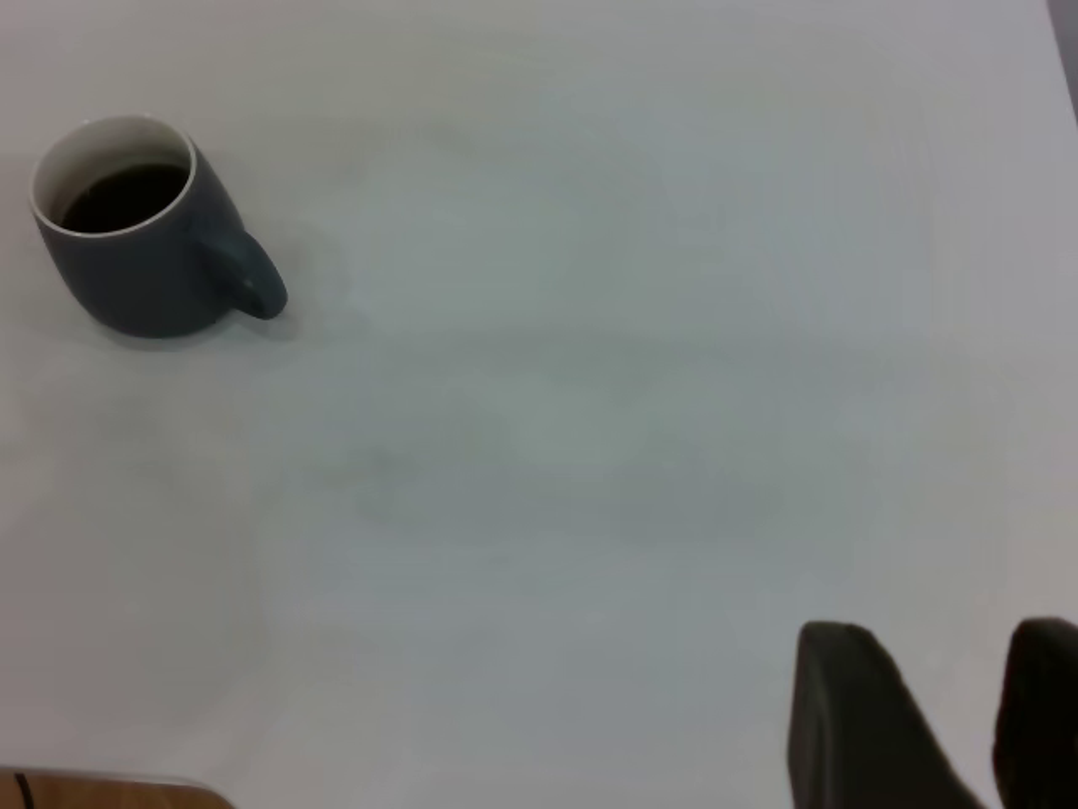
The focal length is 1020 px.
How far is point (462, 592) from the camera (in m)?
0.49
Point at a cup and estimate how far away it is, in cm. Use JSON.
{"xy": [145, 253], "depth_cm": 50.6}
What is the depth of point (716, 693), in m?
0.47
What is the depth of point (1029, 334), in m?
0.57
